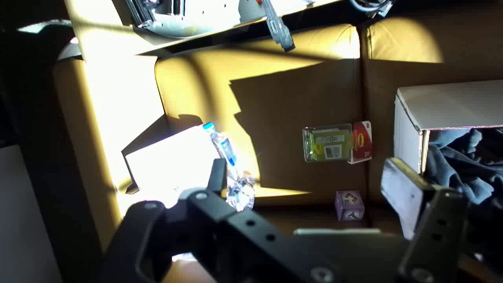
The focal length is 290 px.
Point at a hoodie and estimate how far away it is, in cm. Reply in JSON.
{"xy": [459, 164], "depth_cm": 51.3}
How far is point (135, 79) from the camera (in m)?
0.776
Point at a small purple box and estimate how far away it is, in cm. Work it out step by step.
Pixel: (349, 205)
Edge pixels: (349, 190), (350, 221)
Size in pixels = √((350 - 349)² + (221 - 190)²) = 31 px
True size ≈ 8.5 cm
Depth = focal length · true size / size in pixels = 290 · 8.5 / 31 = 79.5 cm
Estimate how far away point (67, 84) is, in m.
0.646
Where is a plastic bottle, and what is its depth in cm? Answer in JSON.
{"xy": [226, 149], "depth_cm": 80.6}
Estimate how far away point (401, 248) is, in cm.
9.1
